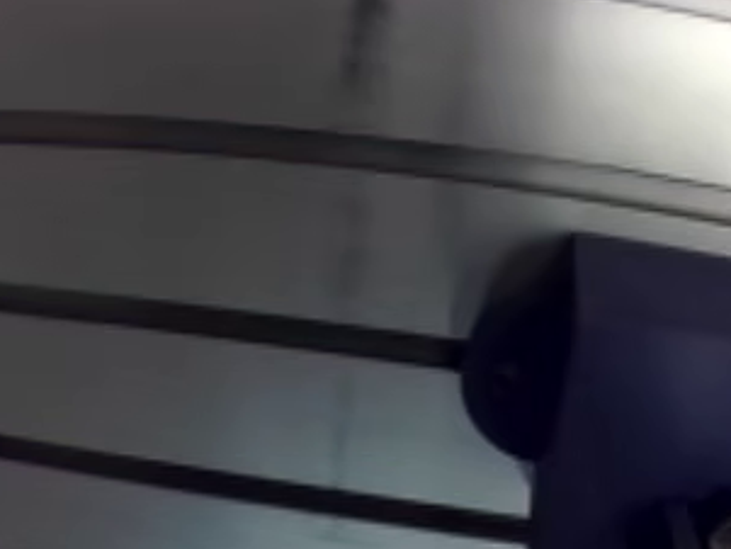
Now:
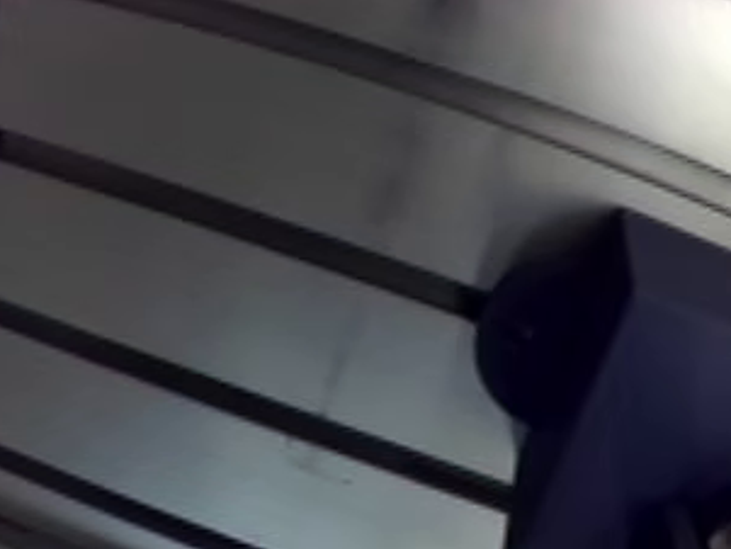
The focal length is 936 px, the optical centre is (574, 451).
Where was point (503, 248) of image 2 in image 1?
[471, 295]
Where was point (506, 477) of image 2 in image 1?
[522, 512]
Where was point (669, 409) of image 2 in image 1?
[636, 434]
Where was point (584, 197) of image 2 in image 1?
[537, 230]
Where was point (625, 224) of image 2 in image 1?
[576, 250]
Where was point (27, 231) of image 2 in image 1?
[25, 370]
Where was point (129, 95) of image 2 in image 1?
[87, 225]
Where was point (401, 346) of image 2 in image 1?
[396, 408]
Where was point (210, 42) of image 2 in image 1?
[148, 160]
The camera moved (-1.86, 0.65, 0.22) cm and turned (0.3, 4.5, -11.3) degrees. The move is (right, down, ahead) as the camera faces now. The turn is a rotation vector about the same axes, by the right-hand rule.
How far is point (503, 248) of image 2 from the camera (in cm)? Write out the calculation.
Match in image 1: (471, 295)
Lens distortion: small
Corrected for the turn = (471, 295) rotated by (-0.3, -4.5, 11.3) degrees = (429, 274)
Shift in x = 429 - 503 = -74 px
Pixels from centre = 429 - 574 = -145 px
Depth = (focal length * move right - pixels from centre * move ahead) / shift = (936 * (-1.86) - (-145) * 0.22) / (-74) = (-1740.96 - (-31.9)) / (-74) = -1709.06 / (-74) = 23.1 cm
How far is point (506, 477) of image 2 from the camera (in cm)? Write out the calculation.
Match in image 1: (522, 512)
Lens distortion: small
Corrected for the turn = (522, 512) rotated by (-0.3, -4.5, 11.3) degrees = (437, 499)
Shift in x = 437 - 506 = -69 px
Pixels from centre = 437 - 574 = -137 px
Depth = (focal length * move right - pixels from centre * move ahead) / shift = (936 * (-1.86) - (-137) * 0.22) / (-69) = (-1740.96 - (-30.14)) / (-69) = -1710.82 / (-69) = 24.8 cm
